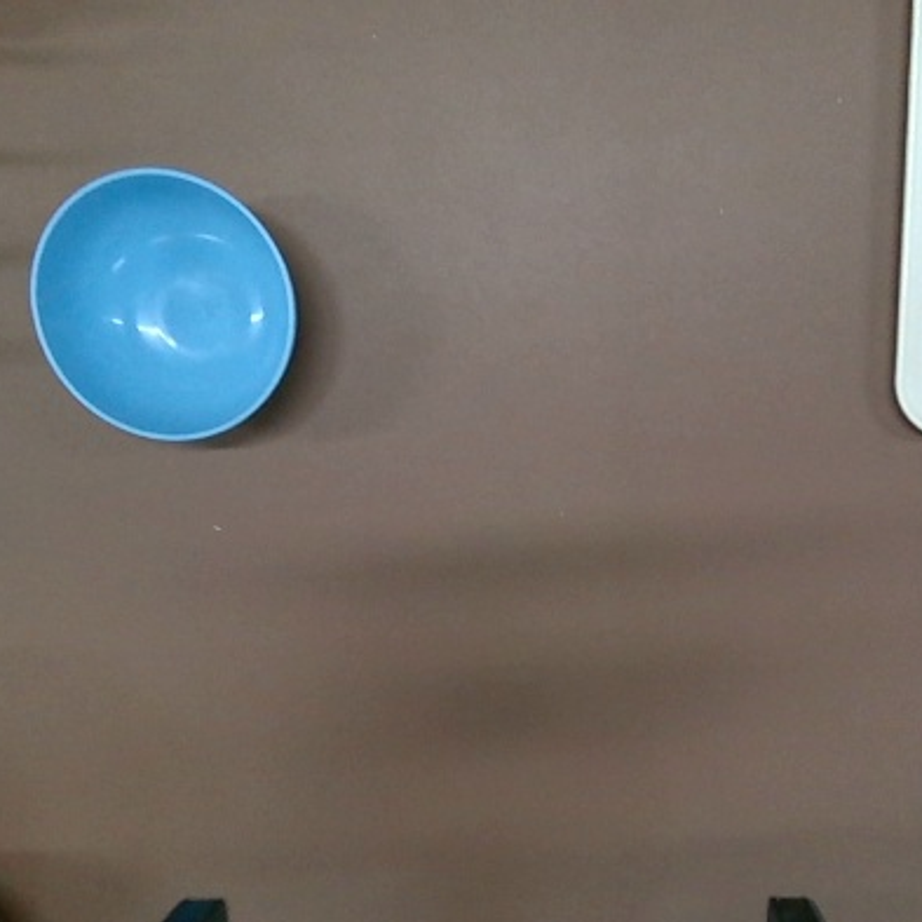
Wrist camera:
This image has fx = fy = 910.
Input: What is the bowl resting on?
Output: It is resting on a brown surface.
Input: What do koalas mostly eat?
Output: Koalas mostly eat eucalyptus leaves.
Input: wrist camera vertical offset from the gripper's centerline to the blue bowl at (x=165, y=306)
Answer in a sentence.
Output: Viewed through the wrist-mounted camera, the blue bowl at (x=165, y=306) is displaced vertically from the gripper's boresight by 18.0 centimetres up.
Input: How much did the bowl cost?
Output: The photo can't tell me what the bowl cost.
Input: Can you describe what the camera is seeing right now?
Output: The camera looks down on a plain brown surface with a round blue bowl on it. Part of a pale, round-cornered object shows at the right edge. Two dark tips, probably the gripper's, poke in at the bottom.
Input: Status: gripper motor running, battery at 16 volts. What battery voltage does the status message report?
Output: 16 volts
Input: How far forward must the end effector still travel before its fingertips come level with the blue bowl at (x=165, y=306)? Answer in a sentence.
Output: The forward offset of the blue bowl at (x=165, y=306) from the gripper's fingertips along the gripper's axis is 35.4 centimetres.
